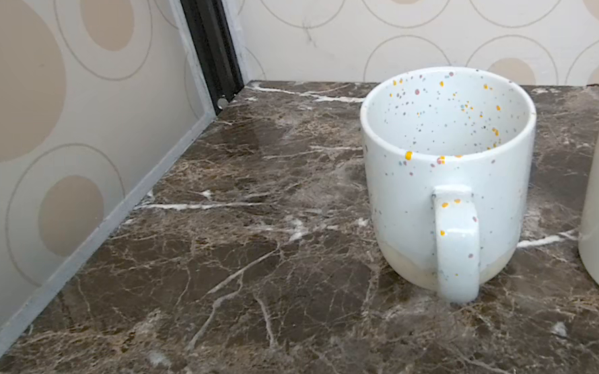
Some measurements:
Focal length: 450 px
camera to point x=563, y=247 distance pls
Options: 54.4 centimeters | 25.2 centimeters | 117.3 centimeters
25.2 centimeters
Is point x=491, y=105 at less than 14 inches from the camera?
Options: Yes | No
Yes
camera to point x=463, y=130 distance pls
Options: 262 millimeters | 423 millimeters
262 millimeters
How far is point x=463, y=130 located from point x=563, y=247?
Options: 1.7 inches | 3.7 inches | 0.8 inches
3.7 inches
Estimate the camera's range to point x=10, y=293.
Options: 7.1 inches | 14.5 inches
14.5 inches
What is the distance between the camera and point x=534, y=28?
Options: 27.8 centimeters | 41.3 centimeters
41.3 centimeters
